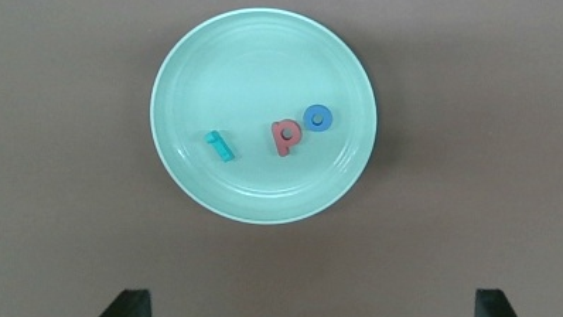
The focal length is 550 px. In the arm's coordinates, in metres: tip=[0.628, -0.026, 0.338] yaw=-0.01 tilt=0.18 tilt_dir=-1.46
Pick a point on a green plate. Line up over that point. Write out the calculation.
Green plate: at (252, 67)
Where the gripper would land: (329, 64)
Gap right in the picture: about -0.069 m
Gap up in the picture: about -0.002 m
Picture right, in the arm's axes = (cos(yaw), sin(yaw)) = (cos(-0.01), sin(-0.01)) = (1.000, -0.010)
Picture up, in the arm's axes = (-sin(yaw), cos(yaw)) = (0.010, 1.000)
Move = gap right * picture right + gap up * picture up = -0.069 * (1.000, -0.010) + (-0.002) * (0.010, 1.000) = (-0.069, -0.001) m
New position = tip + move = (0.628, -0.026) + (-0.069, -0.001) = (0.559, -0.027) m
Length of the move = sqrt((-0.069)^2 + (-0.001)^2) = 0.069 m
Lined up to begin with (within 0.02 m)? 0.069 >= 0.02, so no
